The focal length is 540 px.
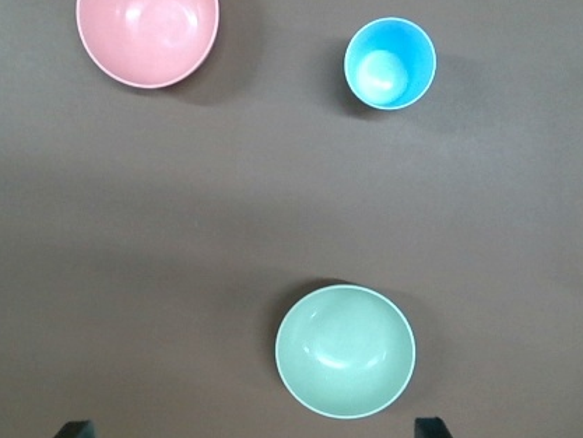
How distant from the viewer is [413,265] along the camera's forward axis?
0.566m

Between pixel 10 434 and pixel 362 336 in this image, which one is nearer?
pixel 362 336

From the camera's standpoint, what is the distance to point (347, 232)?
1.860 ft

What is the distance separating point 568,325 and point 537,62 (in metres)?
0.270

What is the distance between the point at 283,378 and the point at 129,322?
0.607 feet

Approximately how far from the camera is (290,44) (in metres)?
0.546

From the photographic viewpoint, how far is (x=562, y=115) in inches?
20.99

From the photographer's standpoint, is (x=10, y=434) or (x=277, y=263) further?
(x=10, y=434)

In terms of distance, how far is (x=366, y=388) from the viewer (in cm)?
55.9

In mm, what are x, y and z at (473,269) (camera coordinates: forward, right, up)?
(560, 189, -53)

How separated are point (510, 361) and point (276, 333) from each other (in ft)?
0.827

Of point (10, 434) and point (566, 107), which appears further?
point (10, 434)

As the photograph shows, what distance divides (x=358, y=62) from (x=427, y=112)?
86mm

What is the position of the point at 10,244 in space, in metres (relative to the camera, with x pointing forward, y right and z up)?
(0.597, -0.312, -0.028)

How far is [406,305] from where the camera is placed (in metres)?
0.572

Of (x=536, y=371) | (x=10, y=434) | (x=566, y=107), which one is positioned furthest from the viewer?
(x=10, y=434)

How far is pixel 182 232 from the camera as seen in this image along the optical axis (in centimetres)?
58.0

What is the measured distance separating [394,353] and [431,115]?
0.245 metres

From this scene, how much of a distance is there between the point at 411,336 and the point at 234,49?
33.8 cm

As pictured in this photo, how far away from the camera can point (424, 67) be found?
0.496 m

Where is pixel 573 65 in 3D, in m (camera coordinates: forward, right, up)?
(0.526, 0.276, 0.150)

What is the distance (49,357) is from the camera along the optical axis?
610mm

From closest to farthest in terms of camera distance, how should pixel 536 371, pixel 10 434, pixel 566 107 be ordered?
pixel 566 107 < pixel 536 371 < pixel 10 434
